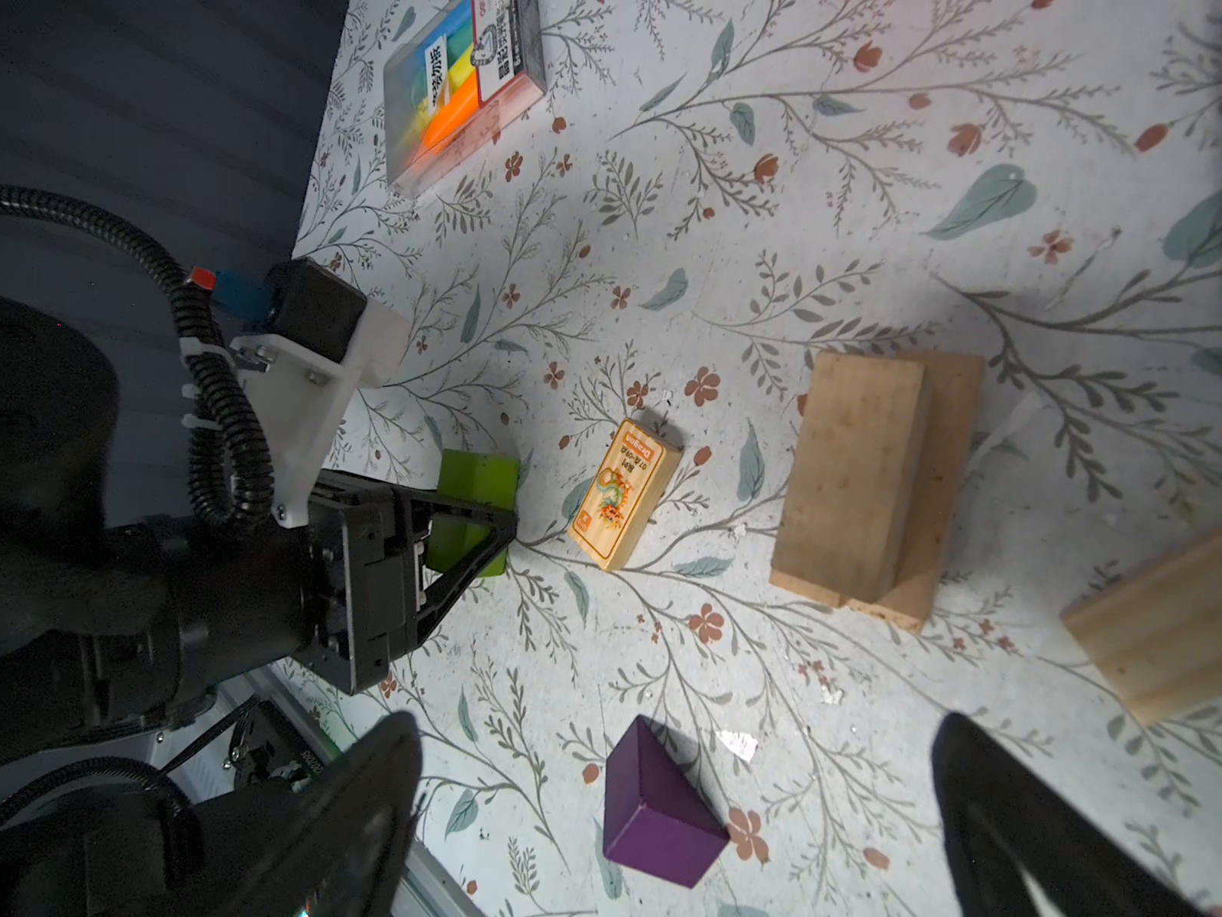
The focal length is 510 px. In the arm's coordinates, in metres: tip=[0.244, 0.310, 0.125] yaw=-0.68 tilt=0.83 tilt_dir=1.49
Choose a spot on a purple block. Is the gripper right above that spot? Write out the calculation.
Purple block: at (661, 811)
Where the gripper would land: (835, 645)
Gap right in the image ≈ -0.062 m
Gap up in the image ≈ -0.057 m
Image right, in the arm's axes = (cos(yaw), sin(yaw)) = (cos(-0.68), sin(-0.68)) = (0.778, -0.629)
Image up, in the arm's axes = (-sin(yaw), cos(yaw)) = (0.629, 0.778)
Move = gap right × image right + gap up × image up = -0.062 × (0.778, -0.629) + (-0.057) × (0.629, 0.778) = (-0.084, -0.005) m
Goal = tip + move = (0.244, 0.310) + (-0.084, -0.005) = (0.160, 0.305) m
Distance to move = √((-0.084)² + (-0.005)²) = 0.084 m
Lined up (within 0.02 m)? 0.084 ≥ 0.02, so no
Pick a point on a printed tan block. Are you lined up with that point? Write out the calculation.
Printed tan block: at (621, 495)
Where the gripper would land: (835, 645)
Gap right in the image ≈ -0.087 m
Gap up in the image ≈ 0.055 m
Image right, in the arm's axes = (cos(yaw), sin(yaw)) = (cos(-0.68), sin(-0.68)) = (0.778, -0.629)
Image up, in the arm's axes = (-sin(yaw), cos(yaw)) = (0.629, 0.778)
Move = gap right × image right + gap up × image up = -0.087 × (0.778, -0.629) + 0.055 × (0.629, 0.778) = (-0.033, 0.098) m
Goal = tip + move = (0.244, 0.310) + (-0.033, 0.098) = (0.211, 0.408) m
Distance to move = √((-0.033)² + 0.098²) = 0.103 m
Lined up (within 0.02 m)? 0.103 ≥ 0.02, so no
